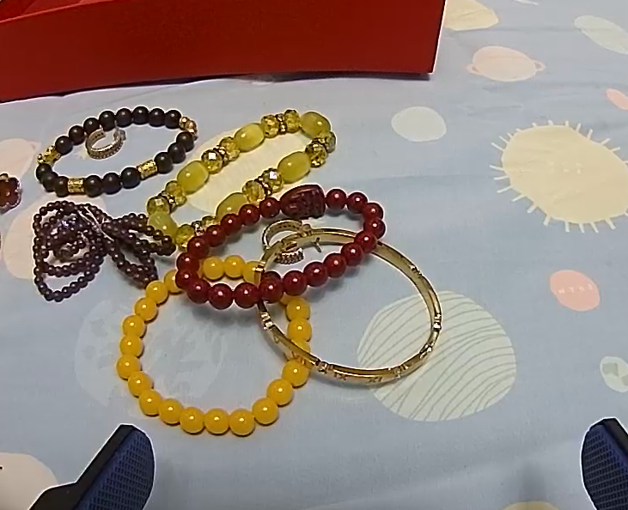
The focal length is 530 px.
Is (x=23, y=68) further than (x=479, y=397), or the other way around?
(x=23, y=68)

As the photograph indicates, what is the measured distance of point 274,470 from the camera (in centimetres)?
13.7

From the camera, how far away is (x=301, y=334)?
16.1cm

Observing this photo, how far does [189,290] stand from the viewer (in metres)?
0.160

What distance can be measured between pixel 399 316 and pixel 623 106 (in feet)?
0.599

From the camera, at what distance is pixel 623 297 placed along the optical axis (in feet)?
0.549

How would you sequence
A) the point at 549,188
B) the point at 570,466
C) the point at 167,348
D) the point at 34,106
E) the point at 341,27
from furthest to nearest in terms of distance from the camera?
the point at 34,106
the point at 341,27
the point at 549,188
the point at 167,348
the point at 570,466

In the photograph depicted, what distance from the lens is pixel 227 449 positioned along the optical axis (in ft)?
0.464

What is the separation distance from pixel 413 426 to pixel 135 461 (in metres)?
0.077

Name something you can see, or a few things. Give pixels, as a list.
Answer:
- small ring [102,144]
- orange-yellow beaded bracelet [212,350]
- tangled purple bead strand [83,251]
- dark red beaded bracelet [281,256]
- yellow-green beaded bracelet [238,170]
- thin gold bangle [358,316]

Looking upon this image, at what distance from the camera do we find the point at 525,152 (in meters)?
0.216

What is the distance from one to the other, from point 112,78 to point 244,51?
0.070 meters

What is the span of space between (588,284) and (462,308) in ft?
0.163

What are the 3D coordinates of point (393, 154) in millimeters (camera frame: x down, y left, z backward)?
(-42, -33, -217)

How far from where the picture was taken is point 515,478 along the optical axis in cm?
13.1

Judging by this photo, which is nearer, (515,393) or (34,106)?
(515,393)

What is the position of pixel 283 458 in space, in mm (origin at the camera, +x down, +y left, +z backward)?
(56, 9, -139)

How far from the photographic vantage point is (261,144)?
0.737 ft
